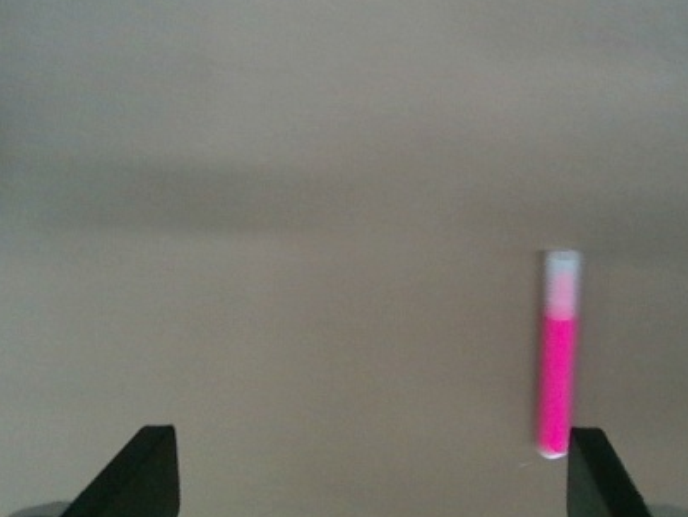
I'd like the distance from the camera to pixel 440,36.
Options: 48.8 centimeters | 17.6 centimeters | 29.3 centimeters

29.3 centimeters

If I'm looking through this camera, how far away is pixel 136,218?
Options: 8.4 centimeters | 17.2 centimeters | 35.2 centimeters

35.2 centimeters

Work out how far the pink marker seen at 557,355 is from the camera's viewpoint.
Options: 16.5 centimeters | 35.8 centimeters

35.8 centimeters

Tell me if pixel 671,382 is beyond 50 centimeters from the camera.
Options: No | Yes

No

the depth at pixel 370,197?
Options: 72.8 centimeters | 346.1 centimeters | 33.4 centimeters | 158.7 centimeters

33.4 centimeters

